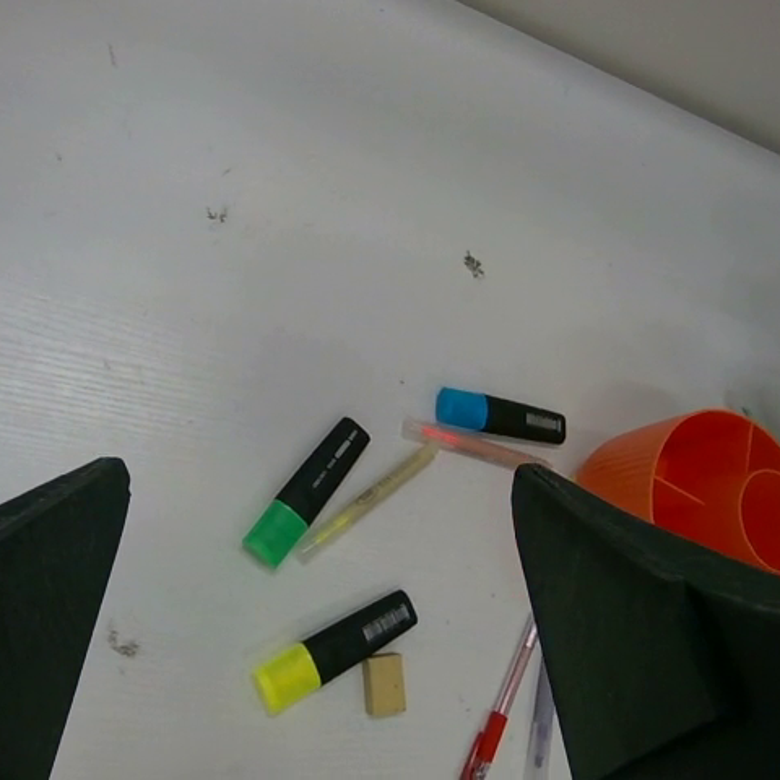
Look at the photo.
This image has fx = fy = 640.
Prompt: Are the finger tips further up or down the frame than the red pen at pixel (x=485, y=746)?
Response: Up.

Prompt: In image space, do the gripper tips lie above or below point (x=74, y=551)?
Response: Above.

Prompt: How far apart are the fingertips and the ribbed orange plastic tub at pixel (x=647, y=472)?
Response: 302 millimetres.

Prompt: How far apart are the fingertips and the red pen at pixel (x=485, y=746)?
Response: 325 millimetres.

